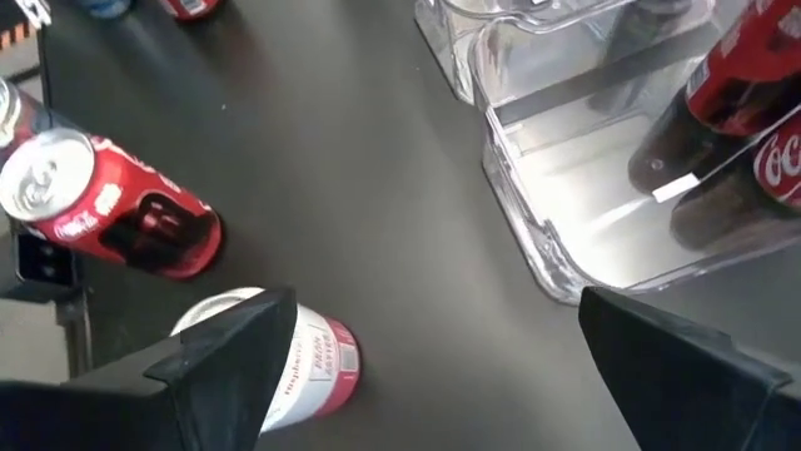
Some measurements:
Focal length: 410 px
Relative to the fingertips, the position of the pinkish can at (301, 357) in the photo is lower.
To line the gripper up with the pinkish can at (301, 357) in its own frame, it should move 5.5 centimetres left and 6.1 centimetres down.
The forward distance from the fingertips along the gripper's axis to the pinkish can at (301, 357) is 5.3 centimetres.
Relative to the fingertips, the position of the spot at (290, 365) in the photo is lower.
